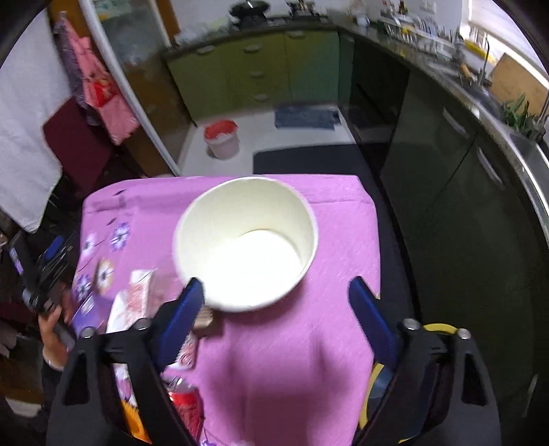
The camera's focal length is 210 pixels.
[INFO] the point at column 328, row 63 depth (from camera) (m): 1.166
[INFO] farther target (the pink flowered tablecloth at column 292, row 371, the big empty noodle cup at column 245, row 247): big empty noodle cup
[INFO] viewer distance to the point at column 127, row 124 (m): 0.897
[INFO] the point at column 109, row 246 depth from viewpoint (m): 0.306
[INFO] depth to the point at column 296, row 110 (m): 1.573
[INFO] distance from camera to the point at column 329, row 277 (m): 0.232
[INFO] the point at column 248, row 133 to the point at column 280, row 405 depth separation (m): 1.352
